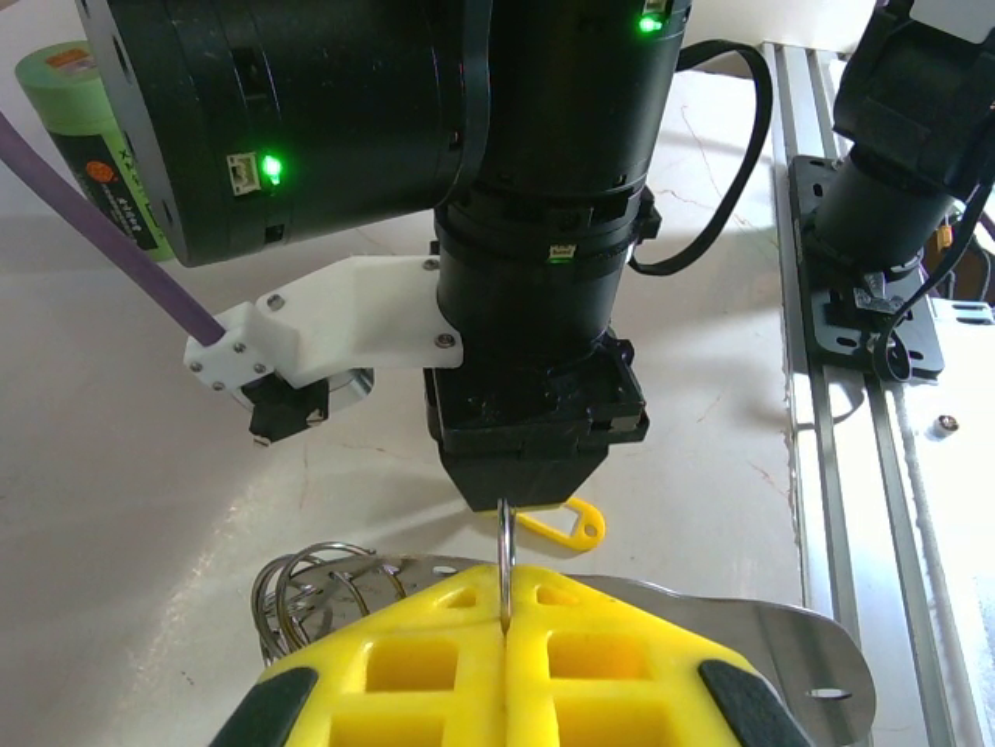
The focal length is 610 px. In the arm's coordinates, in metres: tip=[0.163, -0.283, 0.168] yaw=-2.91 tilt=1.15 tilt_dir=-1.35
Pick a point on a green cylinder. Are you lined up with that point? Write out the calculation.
Green cylinder: at (86, 131)
Spot straight below the gripper: below the picture
Error right in the picture ≈ -0.204 m
Error up in the picture ≈ 0.249 m
Picture right, in the arm's axes = (cos(yaw), sin(yaw)) = (cos(-2.91), sin(-2.91)) = (-0.973, -0.230)
Picture up, in the arm's axes = (-sin(yaw), cos(yaw)) = (0.230, -0.973)
Move = error right · picture right + error up · picture up = -0.204 · (-0.973, -0.230) + 0.249 · (0.230, -0.973) = (0.256, -0.195) m
New position = tip + move = (0.163, -0.283) + (0.256, -0.195) = (0.419, -0.478) m
Distance to move = √(0.256² + (-0.195)²) = 0.322 m
Lined up (within 0.02 m)? 0.322 ≥ 0.02, so no
